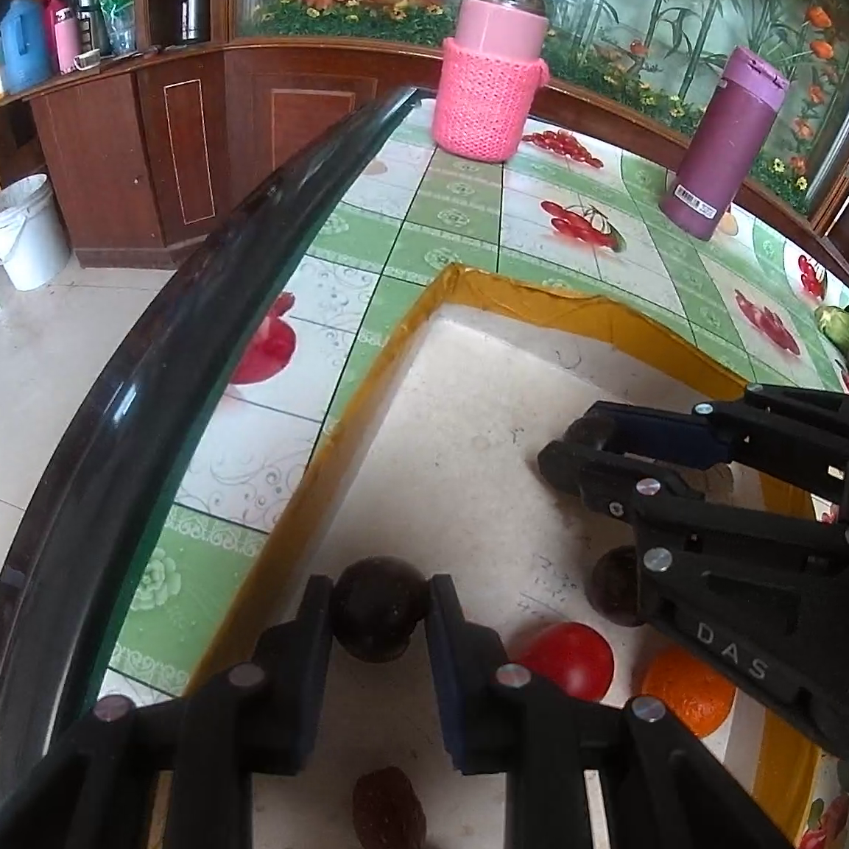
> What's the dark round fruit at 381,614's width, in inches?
around 0.9 in
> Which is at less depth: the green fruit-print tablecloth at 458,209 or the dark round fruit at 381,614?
the dark round fruit
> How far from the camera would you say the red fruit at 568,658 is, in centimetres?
around 10.7 cm
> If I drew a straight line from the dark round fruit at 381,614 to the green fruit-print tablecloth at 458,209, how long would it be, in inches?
around 10.1 in
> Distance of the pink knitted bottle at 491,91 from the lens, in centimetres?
around 24.3 cm
